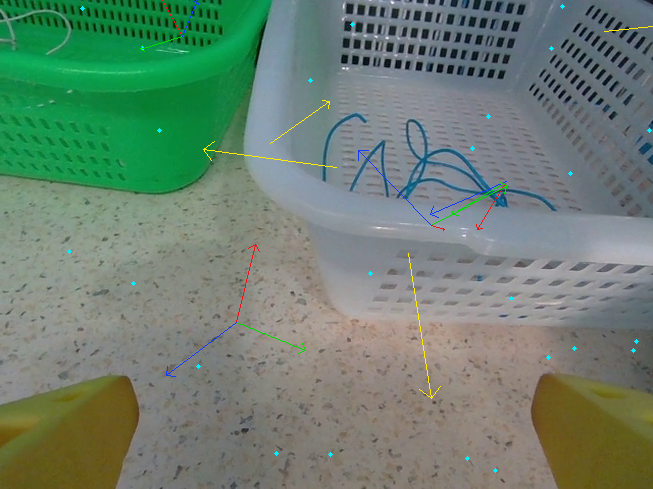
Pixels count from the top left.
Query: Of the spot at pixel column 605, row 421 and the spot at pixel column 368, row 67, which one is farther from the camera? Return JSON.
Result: {"value": "spot at pixel column 368, row 67"}
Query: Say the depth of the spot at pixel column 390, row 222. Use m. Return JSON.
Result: {"value_m": 0.103}
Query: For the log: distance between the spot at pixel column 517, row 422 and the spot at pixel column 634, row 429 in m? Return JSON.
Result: {"value_m": 0.125}
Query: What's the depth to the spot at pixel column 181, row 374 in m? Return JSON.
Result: {"value_m": 0.176}
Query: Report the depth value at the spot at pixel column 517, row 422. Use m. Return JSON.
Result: {"value_m": 0.176}
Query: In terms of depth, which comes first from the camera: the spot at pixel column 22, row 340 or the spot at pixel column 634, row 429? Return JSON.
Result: {"value": "spot at pixel column 634, row 429"}
